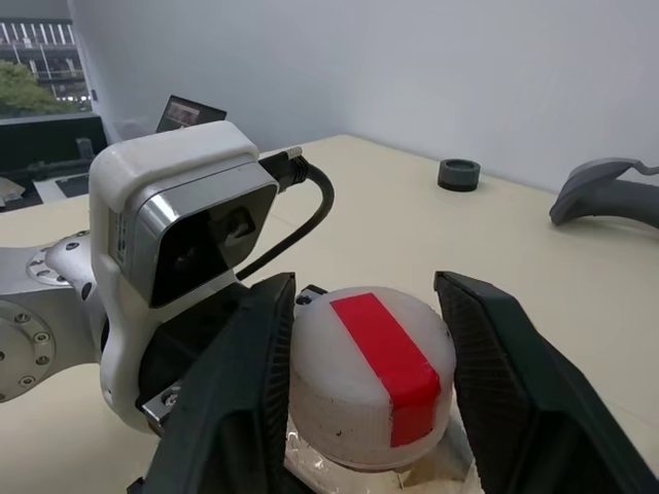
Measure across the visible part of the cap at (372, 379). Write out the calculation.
Real size ≈ 4.0 cm
Opposite edges: (370, 471), (375, 286)
Size in the image = sqrt((375 - 370)^2 + (471 - 286)^2) = 185 px
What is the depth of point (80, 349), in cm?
17.1
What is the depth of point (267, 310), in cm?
8.0
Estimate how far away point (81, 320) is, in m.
0.164
